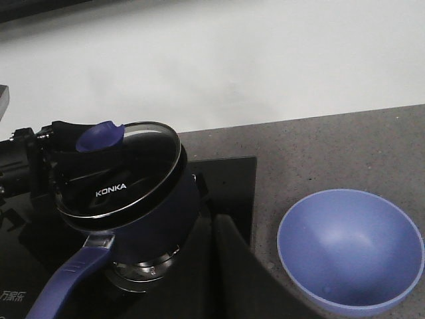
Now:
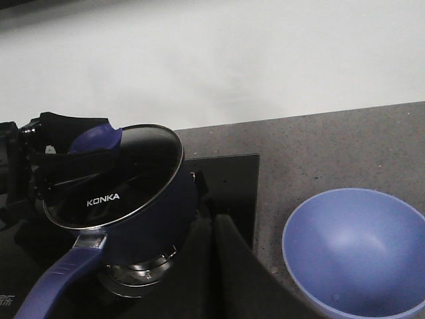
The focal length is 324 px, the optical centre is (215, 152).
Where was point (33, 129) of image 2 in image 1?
[47, 135]
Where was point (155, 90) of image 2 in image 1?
[156, 95]
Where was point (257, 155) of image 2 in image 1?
[255, 158]
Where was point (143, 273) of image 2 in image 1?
[148, 269]
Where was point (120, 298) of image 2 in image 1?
[126, 293]
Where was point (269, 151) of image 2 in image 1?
[265, 154]
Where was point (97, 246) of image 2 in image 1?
[106, 246]
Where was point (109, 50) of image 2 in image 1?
[112, 58]
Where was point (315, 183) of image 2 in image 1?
[308, 184]
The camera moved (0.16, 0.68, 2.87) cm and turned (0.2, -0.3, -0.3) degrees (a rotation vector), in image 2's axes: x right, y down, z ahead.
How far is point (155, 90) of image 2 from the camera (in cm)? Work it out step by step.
Same point in image 1: (156, 95)
Lens distortion: small
Without the rotation = (156, 95) rotated by (-0.2, 0.3, 0.3) degrees = (158, 96)
Parallax in y = 96 - 90 = 6 px, too small to triangulate
Estimated depth ~ 62.7 cm
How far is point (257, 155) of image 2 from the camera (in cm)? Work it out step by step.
Same point in image 1: (255, 158)
Lens distortion: small
Without the rotation = (255, 158) rotated by (-0.2, 0.3, 0.3) degrees = (257, 159)
Parallax in y = 159 - 155 = 4 px, too small to triangulate
Estimated depth ~ 56.3 cm
